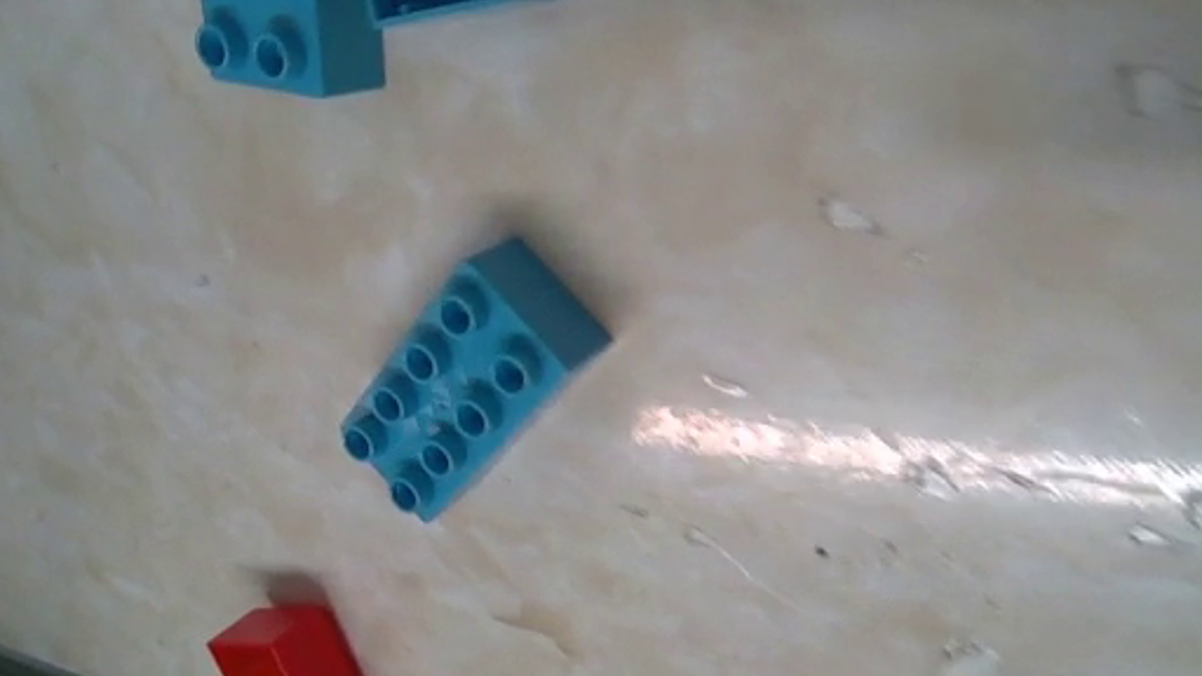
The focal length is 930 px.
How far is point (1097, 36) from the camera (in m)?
0.139
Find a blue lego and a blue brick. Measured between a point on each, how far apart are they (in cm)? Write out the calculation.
Blue lego: pixel (496, 346), depth ≈ 18.9 cm
Blue brick: pixel (287, 24), depth ≈ 18.1 cm
Offset across the image ≈ 7.5 cm
Depth offset = 18.9 - 18.1 = 0.8 cm
Total distance = sqrt(offset across the image^2 + depth offset^2) = sqrt(7.5^2 + 0.8^2) = 7.5 cm
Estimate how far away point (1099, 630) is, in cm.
17.4
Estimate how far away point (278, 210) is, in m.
0.228
